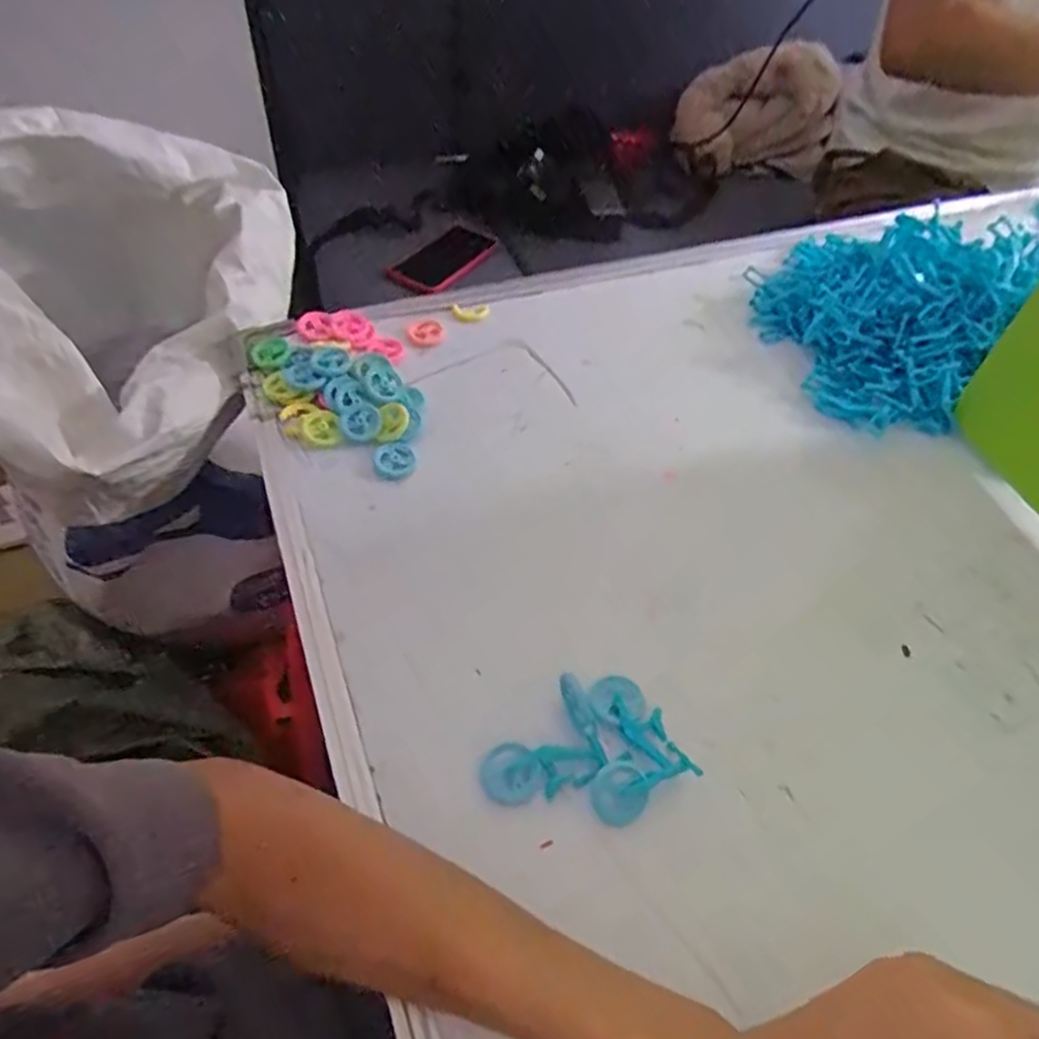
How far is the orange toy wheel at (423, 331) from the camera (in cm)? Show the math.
Opposite edges: (406, 333), (444, 333)
Physical span ~ 3.1 cm
Apparent span = 444 - 406 = 38 px
Focal length ~ 720 px
Distance from the camera = focal length * physical span / apparent span = 720 * 3.1 / 38 = 58.7 cm
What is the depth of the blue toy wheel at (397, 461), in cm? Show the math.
Opposite edges: (372, 460), (416, 460)
Physical span ~ 3.0 cm
Apparent span = 416 - 372 = 44 px
Distance from the camera = focal length * physical span / apparent span = 720 * 3.0 / 44 = 49.1 cm
